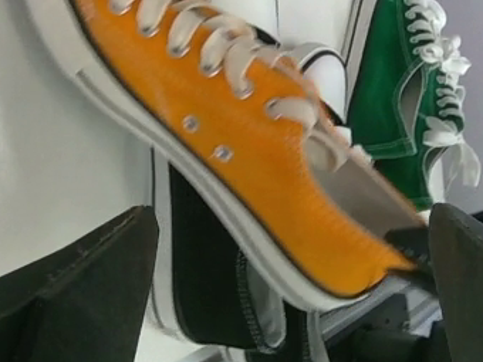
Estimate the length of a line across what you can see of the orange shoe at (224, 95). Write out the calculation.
Actual span ~ 7.3 cm
Opposite edges: (164, 154), (272, 49)
Span in the image = sqrt((272 - 164)**2 + (154 - 49)**2) = 151 px
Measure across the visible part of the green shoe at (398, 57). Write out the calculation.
Actual span ~ 8.0 cm
Opposite edges: (345, 45), (429, 65)
Span in the image = sqrt((429 - 345)**2 + (65 - 45)**2) = 86 px
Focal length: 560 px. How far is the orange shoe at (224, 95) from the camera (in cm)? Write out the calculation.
Depth = focal length * actual span / span in the image = 560 * 7.3 / 151 = 27.1 cm
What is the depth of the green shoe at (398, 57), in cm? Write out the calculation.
Depth = focal length * actual span / span in the image = 560 * 8.0 / 86 = 52.1 cm
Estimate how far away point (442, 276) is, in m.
0.13
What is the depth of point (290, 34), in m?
0.47
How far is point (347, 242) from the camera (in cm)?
23.6
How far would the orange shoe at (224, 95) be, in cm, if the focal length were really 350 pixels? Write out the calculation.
Depth = focal length * actual span / span in the image = 350 * 7.3 / 151 = 16.9 cm
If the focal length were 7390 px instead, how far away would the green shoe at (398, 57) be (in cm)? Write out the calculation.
Depth = focal length * actual span / span in the image = 7390 * 8.0 / 86 = 687.4 cm
